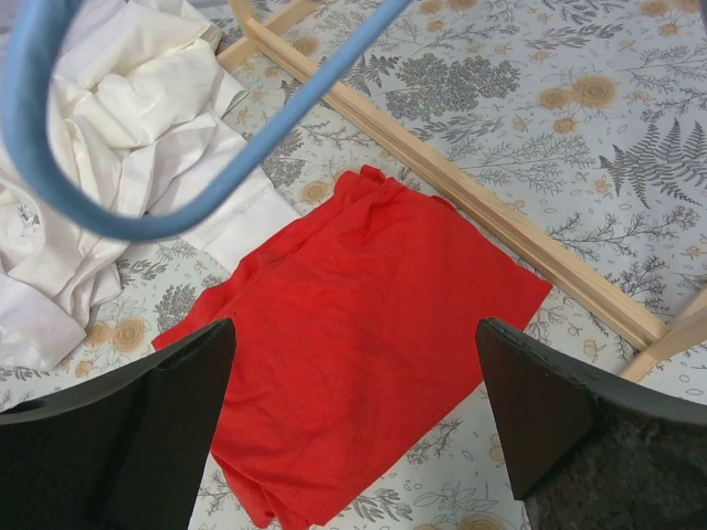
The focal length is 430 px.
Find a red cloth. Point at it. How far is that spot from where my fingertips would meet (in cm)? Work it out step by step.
Where the fingertips would meet: at (355, 324), depth ~ 14.9 cm
Red cloth: at (357, 308), depth ~ 39.7 cm
Forward = object depth - fingertip depth = 39.7 - 14.9 = 24.8 cm
Right of the fingertips ~ 0.1 cm
Down from the fingertips ~ 1.7 cm
Straight-line distance = sqrt(forward**2 + right**2 + down**2) = sqrt(24.8**2 + 0.1**2 + 1.7**2) = 24.9 cm
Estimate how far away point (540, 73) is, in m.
0.488
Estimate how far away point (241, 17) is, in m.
0.553
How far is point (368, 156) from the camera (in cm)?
48.9
